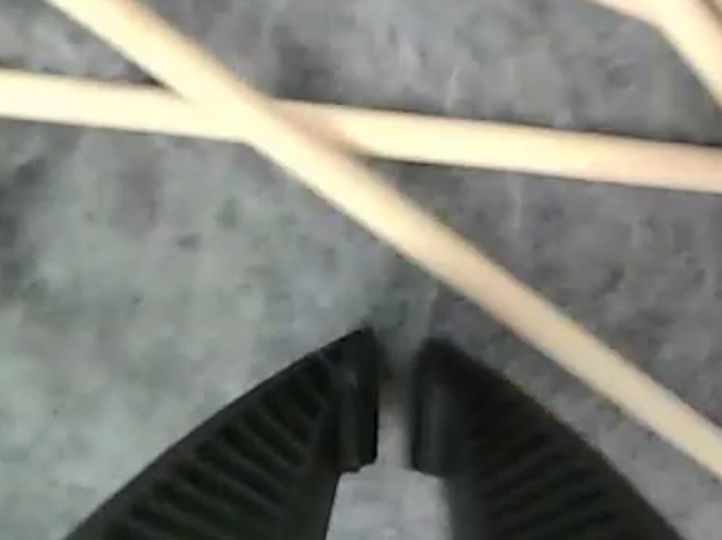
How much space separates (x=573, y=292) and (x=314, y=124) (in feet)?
0.143

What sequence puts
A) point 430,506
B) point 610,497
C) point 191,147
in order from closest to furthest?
point 610,497 → point 191,147 → point 430,506

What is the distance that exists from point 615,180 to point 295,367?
48 millimetres

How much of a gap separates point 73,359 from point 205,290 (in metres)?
0.023

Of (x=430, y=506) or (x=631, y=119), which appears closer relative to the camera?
(x=631, y=119)

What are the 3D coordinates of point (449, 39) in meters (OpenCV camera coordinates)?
(0.011, -0.029, 0.105)

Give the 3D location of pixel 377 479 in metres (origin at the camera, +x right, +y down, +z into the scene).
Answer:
(0.003, 0.033, 0.139)

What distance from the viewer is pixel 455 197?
11.5 cm

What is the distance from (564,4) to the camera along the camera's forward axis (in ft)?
0.334

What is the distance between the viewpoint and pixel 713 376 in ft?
0.408

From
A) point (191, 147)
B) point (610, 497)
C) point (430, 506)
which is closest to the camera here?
point (610, 497)

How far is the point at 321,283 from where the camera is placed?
12.3cm

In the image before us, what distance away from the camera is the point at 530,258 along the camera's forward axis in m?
0.118

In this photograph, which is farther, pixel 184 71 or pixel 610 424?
pixel 610 424

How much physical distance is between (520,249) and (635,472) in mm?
44

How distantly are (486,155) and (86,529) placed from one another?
2.42 inches

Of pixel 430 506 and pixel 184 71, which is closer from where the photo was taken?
pixel 184 71

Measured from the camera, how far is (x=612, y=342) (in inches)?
4.85

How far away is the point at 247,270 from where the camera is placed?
12.3 cm

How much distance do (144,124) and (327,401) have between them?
0.042 m

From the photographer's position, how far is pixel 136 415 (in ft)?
0.446

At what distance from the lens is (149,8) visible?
10.7 cm

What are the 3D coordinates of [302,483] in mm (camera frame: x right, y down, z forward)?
(-6, 24, 100)
